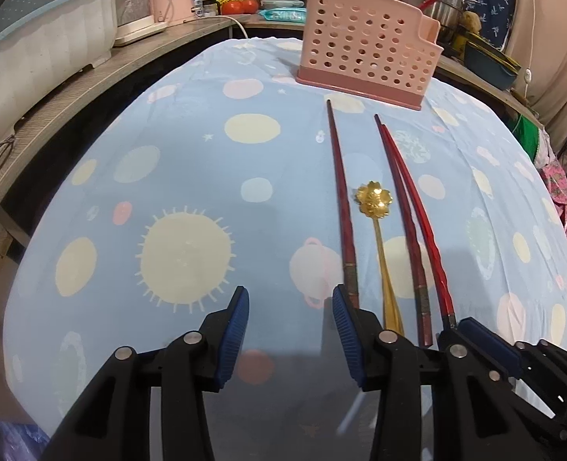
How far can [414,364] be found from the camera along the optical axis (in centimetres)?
6.0

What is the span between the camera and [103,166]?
0.183 metres

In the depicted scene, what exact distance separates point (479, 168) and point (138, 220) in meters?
0.354

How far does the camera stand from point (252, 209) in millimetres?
164

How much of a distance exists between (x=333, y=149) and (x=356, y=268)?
4.36 inches

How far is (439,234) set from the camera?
162mm

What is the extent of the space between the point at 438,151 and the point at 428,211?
101 mm

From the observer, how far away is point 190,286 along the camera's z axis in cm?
13.2

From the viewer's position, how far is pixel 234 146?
198mm

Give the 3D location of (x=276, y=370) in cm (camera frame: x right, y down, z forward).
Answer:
(-0.4, 7.2, 11.1)

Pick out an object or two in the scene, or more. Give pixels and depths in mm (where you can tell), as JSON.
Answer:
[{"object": "counter", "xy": [52, 101]}, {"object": "spoon", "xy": [375, 216], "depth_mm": 166}, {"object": "white-and-teal tub", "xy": [31, 61]}]

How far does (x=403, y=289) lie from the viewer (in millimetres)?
138

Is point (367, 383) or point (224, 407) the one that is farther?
point (224, 407)

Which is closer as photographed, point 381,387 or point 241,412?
point 381,387

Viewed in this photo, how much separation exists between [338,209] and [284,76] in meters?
0.231

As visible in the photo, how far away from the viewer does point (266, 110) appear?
0.231 meters

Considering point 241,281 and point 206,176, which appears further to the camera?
point 206,176

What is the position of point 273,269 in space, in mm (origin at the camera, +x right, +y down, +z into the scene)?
(-6, 23, 142)
